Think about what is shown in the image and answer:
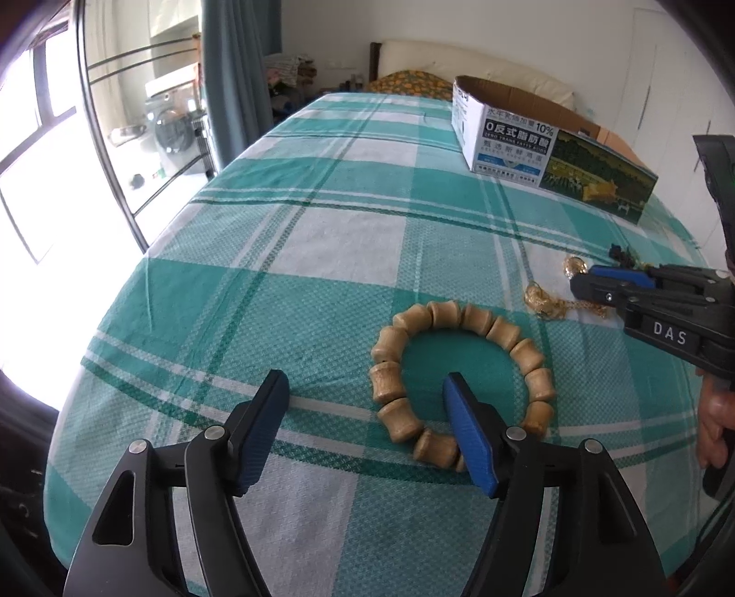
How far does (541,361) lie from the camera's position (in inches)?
4.75

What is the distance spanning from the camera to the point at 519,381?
124mm

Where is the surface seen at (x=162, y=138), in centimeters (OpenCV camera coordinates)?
(-164.2, -134.5, 157.0)

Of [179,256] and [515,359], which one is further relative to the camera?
[179,256]

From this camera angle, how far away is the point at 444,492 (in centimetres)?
9.3

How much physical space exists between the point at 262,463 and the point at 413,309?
3.80 inches

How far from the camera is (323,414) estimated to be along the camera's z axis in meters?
0.114

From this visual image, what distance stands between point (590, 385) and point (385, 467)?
123mm

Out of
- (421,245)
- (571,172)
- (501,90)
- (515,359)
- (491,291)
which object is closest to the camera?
(515,359)

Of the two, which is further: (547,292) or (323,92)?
(323,92)

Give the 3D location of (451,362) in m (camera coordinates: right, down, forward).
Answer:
(0.042, 0.028, 0.131)

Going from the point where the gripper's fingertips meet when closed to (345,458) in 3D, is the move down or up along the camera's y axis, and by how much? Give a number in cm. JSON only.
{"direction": "down", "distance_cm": 2.7}

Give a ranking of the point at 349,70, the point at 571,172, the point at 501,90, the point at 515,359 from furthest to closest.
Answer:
the point at 349,70 > the point at 501,90 > the point at 571,172 > the point at 515,359

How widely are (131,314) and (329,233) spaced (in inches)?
5.89

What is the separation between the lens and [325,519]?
0.280 ft

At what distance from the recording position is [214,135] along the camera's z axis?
1258 millimetres

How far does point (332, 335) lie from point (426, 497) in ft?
0.286

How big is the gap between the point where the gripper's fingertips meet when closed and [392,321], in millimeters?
34

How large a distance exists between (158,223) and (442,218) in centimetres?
181.4

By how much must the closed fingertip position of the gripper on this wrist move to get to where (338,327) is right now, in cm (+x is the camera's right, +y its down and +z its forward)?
(-1.3, -2.3, 1.1)

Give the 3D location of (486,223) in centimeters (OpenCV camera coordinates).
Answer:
(9.8, -6.5, 20.7)

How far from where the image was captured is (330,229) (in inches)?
7.57

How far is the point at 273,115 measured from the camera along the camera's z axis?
159.7 centimetres

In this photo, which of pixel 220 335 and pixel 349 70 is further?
pixel 349 70

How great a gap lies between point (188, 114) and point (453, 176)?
214.6 cm

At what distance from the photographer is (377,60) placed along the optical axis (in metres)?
1.631

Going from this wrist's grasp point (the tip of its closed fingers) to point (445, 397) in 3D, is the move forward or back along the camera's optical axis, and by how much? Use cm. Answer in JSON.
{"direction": "back", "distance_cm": 1.8}
